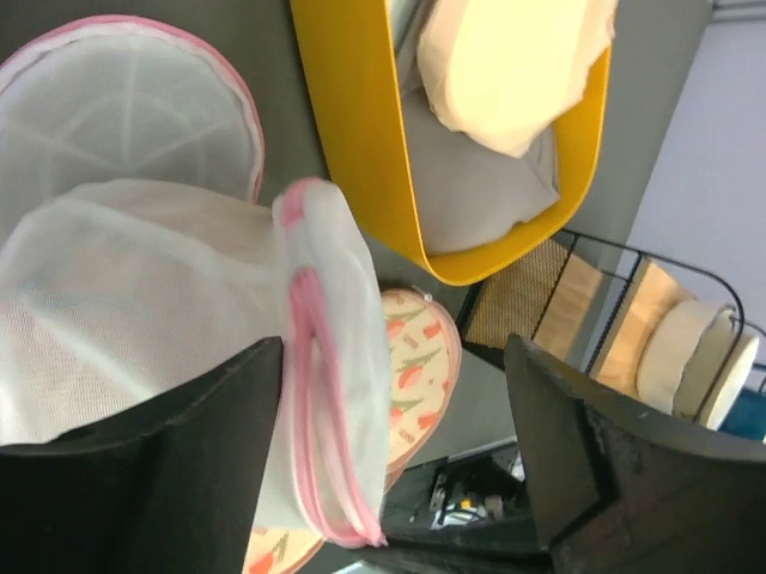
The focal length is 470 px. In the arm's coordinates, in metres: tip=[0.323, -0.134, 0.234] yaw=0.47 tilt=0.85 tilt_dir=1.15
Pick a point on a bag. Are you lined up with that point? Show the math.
Bag: at (137, 284)
Going straight down, the gripper lands at: (360, 330)
Offset right in the image ≈ -0.051 m
Offset up in the image ≈ 0.008 m
Image right, in the arm's axes = (cos(yaw), sin(yaw)) = (cos(0.47), sin(0.47)) = (0.892, 0.453)
Image up, in the arm's axes = (-sin(yaw), cos(yaw)) = (-0.453, 0.892)
Move = offset right × image right + offset up × image up = -0.051 × (0.892, 0.453) + 0.008 × (-0.453, 0.892) = (-0.049, -0.016) m
Target = tip + move = (0.323, -0.134) + (-0.049, -0.016) = (0.274, -0.150) m
Length of the move = √((-0.049)² + (-0.016)²) = 0.052 m
Lined up (within 0.02 m)? 0.052 ≥ 0.02, so no
